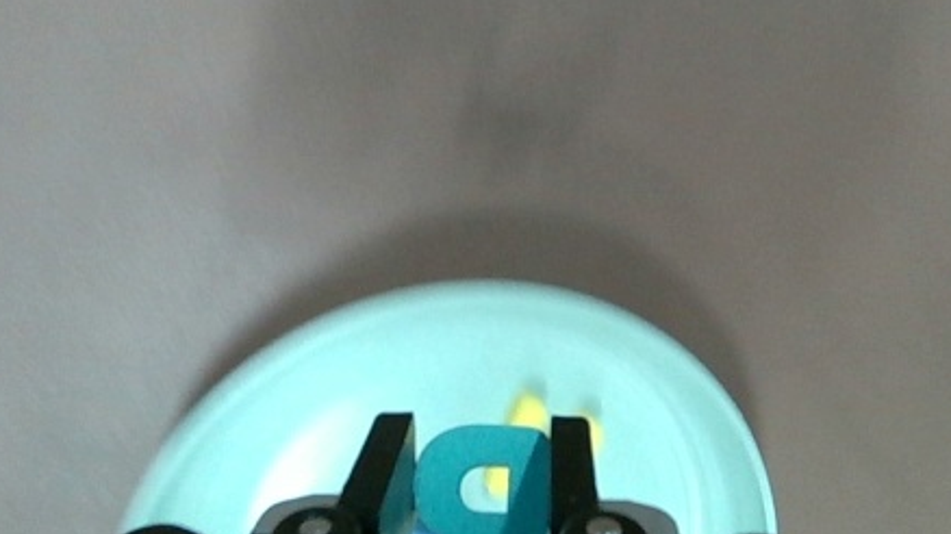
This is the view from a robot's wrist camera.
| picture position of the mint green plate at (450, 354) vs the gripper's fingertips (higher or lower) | higher |
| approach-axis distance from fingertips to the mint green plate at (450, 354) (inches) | 3.5 |
